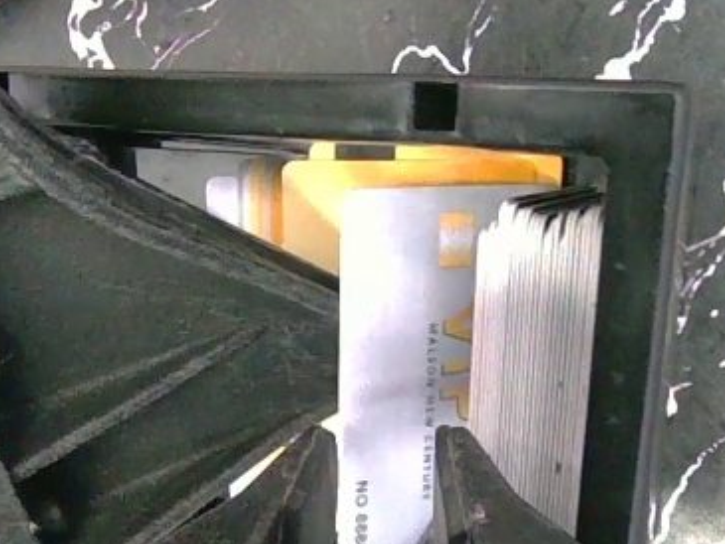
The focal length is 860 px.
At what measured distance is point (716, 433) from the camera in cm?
18.6

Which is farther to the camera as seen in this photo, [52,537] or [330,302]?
[330,302]

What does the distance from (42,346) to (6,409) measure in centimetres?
1.1

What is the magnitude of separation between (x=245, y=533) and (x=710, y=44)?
0.460 ft

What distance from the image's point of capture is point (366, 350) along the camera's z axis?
14.5cm

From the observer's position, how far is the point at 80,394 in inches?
5.38

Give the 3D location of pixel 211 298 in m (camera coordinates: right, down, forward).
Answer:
(-0.025, 0.005, 0.144)

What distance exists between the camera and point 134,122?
0.16 m

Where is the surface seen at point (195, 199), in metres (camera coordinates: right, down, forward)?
(-0.043, -0.018, 0.229)

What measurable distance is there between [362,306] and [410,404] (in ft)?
0.07

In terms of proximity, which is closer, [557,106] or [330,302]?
[557,106]

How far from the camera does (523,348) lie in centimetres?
13.8

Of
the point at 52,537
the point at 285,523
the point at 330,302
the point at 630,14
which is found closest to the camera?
the point at 285,523

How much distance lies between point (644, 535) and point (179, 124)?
10.0 centimetres

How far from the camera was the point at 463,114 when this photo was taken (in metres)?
0.12

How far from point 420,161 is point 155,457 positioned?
67 millimetres

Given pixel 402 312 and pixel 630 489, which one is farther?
pixel 402 312

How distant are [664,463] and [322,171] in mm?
104

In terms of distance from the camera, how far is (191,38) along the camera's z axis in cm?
24.1

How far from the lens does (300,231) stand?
170 millimetres

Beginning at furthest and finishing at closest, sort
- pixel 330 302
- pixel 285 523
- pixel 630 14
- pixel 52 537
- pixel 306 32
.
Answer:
pixel 306 32 → pixel 630 14 → pixel 330 302 → pixel 52 537 → pixel 285 523

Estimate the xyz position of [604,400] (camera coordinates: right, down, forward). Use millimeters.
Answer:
(35, 18, 119)

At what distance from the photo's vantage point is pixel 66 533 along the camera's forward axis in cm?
13.7
